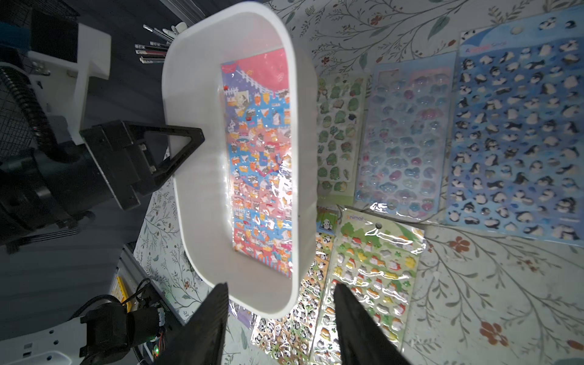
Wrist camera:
Q1. my fingertips and the storage box near (202, 205), less than 10 cm apart? Return a boolean.
A1. false

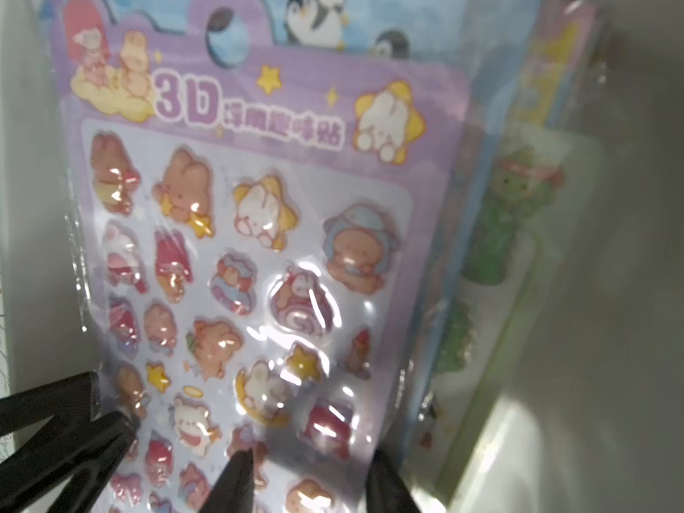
Q2. my fingertips and the stickers near (260, 264), less than 2 cm apart? Return a boolean.
A2. false

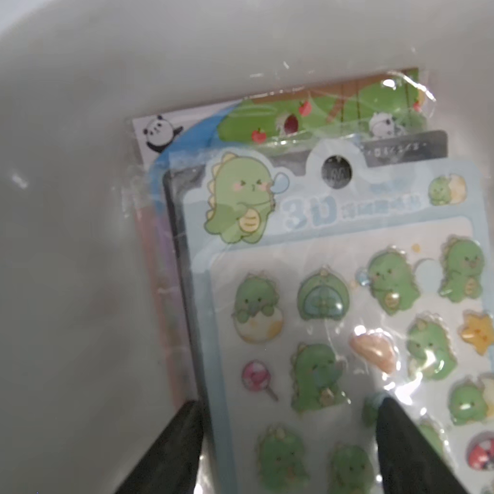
Q3. my fingertips and the dinosaur sticker sheet near (345, 294), less than 2 cm apart? Return a boolean.
A3. false

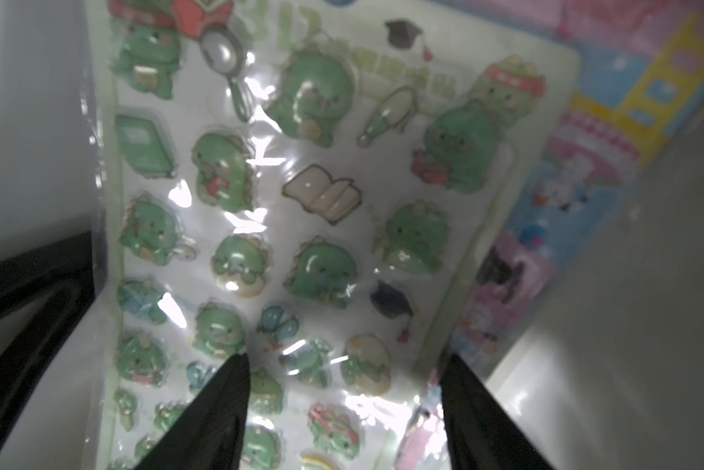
Q4. my fingertips and the white storage box near (29, 102), less than 6 cm apart? Return a boolean.
A4. false

